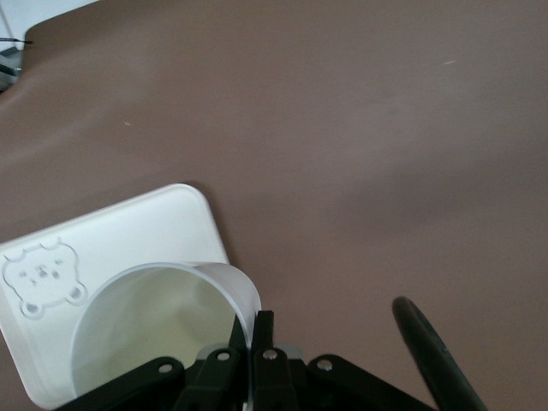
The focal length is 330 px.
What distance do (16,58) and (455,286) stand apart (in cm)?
59.3

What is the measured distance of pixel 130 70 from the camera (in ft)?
1.28

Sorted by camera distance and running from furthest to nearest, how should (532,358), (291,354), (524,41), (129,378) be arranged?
(532,358)
(524,41)
(291,354)
(129,378)

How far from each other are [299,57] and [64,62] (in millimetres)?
280

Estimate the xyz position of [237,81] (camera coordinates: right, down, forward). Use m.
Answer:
(-0.045, -0.146, 0.386)

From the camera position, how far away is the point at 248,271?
0.41 m

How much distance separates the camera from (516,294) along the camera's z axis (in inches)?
15.49

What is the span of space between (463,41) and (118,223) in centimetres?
45.7

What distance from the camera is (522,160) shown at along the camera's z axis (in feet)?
1.24

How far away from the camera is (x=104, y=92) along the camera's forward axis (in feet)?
1.29

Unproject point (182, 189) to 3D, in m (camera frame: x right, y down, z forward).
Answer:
(-0.112, -0.021, 0.397)

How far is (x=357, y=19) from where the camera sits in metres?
0.37

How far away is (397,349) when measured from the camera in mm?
407

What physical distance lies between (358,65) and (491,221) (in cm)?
24.0

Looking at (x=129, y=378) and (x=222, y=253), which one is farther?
(x=222, y=253)

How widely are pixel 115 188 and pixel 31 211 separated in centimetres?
11.5

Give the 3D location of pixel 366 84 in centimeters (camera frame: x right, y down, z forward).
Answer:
(10.3, -14.1, 38.0)

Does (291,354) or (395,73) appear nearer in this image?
(291,354)

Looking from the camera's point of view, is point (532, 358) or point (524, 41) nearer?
point (524, 41)

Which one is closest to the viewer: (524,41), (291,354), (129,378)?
(129,378)

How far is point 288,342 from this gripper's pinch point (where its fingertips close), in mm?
274

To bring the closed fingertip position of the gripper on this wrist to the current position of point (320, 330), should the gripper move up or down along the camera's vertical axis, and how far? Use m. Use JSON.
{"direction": "down", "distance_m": 0.093}

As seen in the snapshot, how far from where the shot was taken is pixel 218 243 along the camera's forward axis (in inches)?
15.81

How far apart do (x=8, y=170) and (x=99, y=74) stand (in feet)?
0.55

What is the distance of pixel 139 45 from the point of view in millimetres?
387

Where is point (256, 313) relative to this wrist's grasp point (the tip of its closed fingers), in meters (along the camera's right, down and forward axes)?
(0.001, -0.006, 0.003)

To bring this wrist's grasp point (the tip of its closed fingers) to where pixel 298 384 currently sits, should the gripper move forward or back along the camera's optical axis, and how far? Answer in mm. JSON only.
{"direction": "back", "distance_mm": 58}
